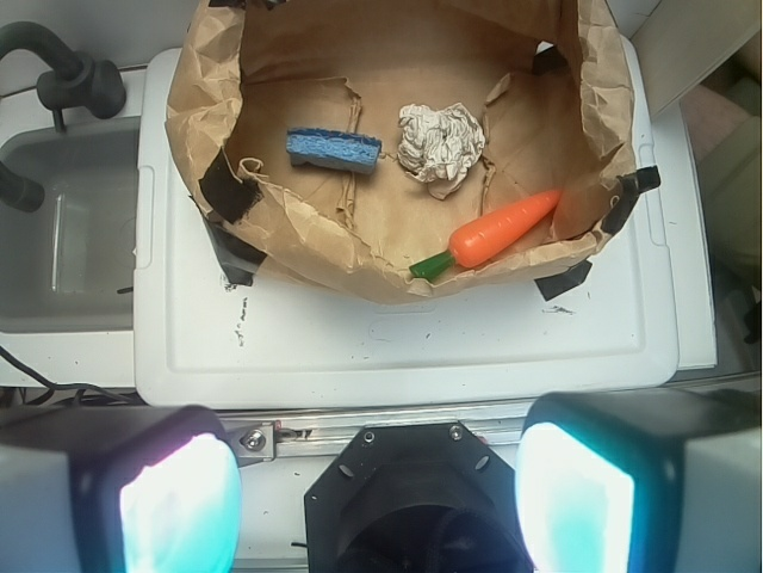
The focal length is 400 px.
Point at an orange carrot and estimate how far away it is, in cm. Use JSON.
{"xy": [501, 228], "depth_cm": 27.2}
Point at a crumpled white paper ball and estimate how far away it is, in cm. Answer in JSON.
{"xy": [441, 142], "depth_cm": 27.3}
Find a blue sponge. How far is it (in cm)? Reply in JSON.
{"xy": [335, 151], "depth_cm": 27.2}
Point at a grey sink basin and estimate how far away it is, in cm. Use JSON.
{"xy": [60, 239], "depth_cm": 38.6}
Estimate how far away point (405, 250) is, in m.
0.297
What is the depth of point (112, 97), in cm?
32.2
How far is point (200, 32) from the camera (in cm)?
19.4
